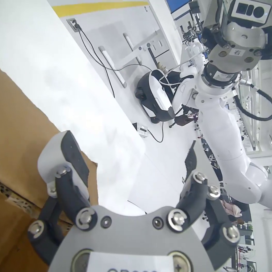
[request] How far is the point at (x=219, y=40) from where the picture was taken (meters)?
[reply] 0.161 meters.
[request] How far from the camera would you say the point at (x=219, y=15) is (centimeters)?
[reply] I'd estimate 13.7 centimeters.
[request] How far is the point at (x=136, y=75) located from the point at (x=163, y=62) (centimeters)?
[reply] Somewhere around 101.6 centimeters.
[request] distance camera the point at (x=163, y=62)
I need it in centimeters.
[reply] About 243.8 centimeters.
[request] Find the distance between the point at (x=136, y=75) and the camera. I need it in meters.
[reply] 1.787 meters from the camera.
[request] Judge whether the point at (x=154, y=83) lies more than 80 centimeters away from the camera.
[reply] yes
